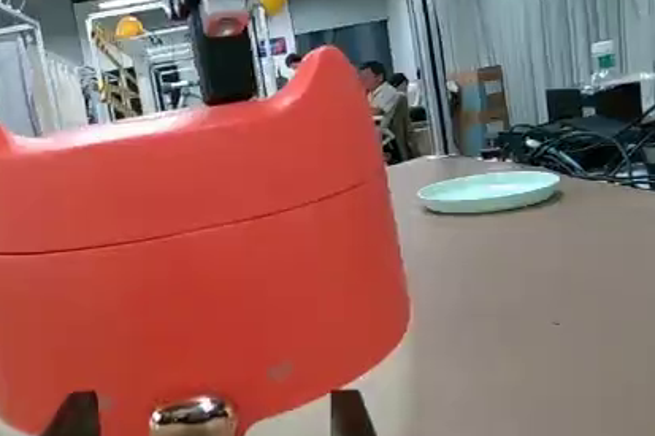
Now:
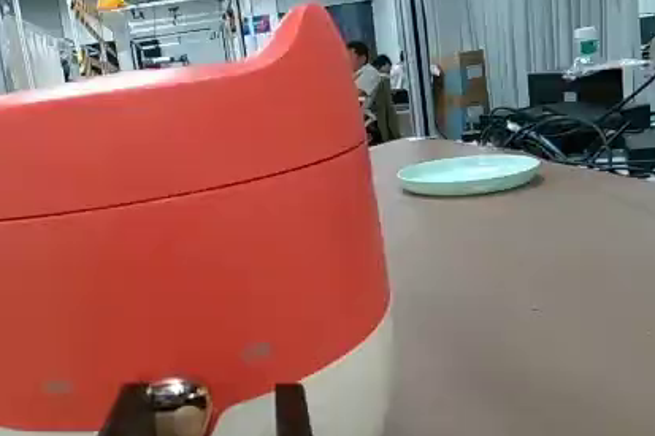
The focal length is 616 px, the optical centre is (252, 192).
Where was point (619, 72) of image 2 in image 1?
[637, 85]
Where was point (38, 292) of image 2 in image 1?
[94, 311]
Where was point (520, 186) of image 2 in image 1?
[541, 202]
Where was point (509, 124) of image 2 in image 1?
[528, 141]
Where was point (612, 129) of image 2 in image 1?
[632, 143]
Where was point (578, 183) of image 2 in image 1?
[598, 198]
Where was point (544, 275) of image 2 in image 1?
[565, 289]
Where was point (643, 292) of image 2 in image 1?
out of view
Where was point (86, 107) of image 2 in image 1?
[135, 145]
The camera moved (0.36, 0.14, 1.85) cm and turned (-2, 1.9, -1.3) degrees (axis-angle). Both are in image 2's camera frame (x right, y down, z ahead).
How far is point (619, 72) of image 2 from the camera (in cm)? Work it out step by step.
Match in image 1: (637, 85)
Lens distortion: small
Without the rotation = (637, 85) rotated by (2, -1.9, 1.3) degrees = (614, 74)
Parallax in x = 614 − 619 = -5 px, too small to triangulate
Depth ≈ 105.4 cm
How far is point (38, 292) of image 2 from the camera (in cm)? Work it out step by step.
Match in image 1: (94, 311)
Lens distortion: small
Without the rotation = (94, 311) rotated by (2, -1.9, 1.3) degrees = (71, 286)
Parallax in x = 71 − 38 = 33 px
Pixels from centre = 71 − 252 = -181 px
Depth = (focal length × move right − pixels from centre × move ahead) ÷ parallax = (616 × 0.36 − (-181) × 1.85) ÷ 33 = (221.76 − (-334.85)) ÷ 33 = 556.61 ÷ 33 = 16.9 cm
